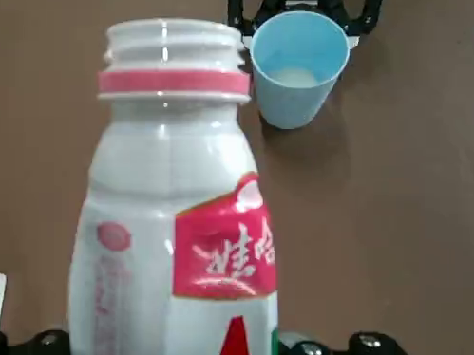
So how far is the bottle at column 173, row 296 from the blue cup at column 299, row 49?
Answer:
The distance is about 0.299 meters.
Tell me if the blue cup at column 299, row 49 is wider than 0.2 meters.
Answer:
No
Tell me the distance from the camera to the blue cup at column 299, row 49.
Answer:
About 0.327 meters.
